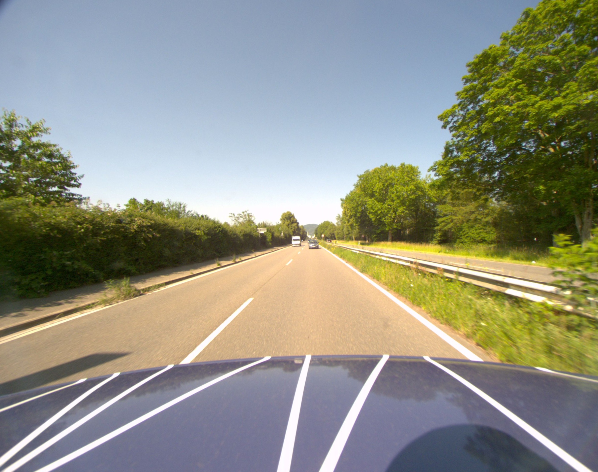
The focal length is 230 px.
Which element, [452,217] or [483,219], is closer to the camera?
[483,219]

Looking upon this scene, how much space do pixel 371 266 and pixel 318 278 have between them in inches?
88.8

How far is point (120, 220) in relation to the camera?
10612 millimetres

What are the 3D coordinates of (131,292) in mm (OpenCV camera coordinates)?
(-5140, 1738, 7284)

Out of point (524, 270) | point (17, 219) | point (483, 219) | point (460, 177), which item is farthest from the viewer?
point (483, 219)

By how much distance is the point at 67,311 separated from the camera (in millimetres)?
5990

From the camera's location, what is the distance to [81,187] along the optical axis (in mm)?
10873

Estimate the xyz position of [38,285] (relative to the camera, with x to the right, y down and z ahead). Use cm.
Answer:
(-713, 137, 660)

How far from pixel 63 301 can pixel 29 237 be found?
218 centimetres

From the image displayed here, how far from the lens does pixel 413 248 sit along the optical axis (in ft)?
107

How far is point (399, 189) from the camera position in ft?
133

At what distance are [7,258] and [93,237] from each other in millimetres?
2478

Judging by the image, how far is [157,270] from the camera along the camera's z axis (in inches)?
498

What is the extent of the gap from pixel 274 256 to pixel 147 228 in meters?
14.1

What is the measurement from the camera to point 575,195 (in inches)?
504

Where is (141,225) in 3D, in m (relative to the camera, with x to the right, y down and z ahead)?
(-7.39, -0.48, 11.22)

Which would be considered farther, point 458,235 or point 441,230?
point 441,230

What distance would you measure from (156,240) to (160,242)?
0.41 m

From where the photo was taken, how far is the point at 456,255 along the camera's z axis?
875 inches

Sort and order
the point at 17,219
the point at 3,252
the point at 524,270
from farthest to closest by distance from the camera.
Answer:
the point at 524,270 → the point at 17,219 → the point at 3,252

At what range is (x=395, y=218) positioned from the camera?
159 feet

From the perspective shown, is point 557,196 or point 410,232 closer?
point 557,196

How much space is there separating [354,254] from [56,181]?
15.1 metres
